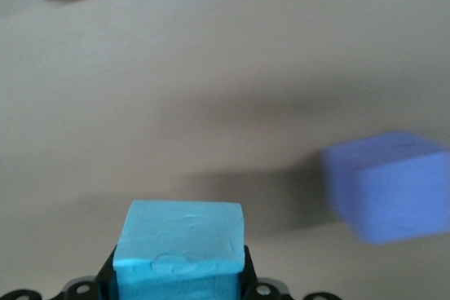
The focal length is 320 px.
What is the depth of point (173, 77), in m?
0.259
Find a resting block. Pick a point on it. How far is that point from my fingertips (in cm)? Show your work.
Where the fingertips would meet: pixel (183, 262), depth: about 16.4 cm
Resting block: pixel (391, 182), depth: about 21.2 cm
Forward = object depth - fingertip depth = 21.2 - 16.4 = 4.8 cm
Right of the fingertips: about 13.7 cm
Down from the fingertips: about -3.6 cm
Straight-line distance = sqrt(forward^2 + right^2 + down^2) = sqrt(4.8^2 + 13.7^2 + (-3.6)^2) = 15.0 cm
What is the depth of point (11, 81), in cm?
26.3
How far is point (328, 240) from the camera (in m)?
0.293
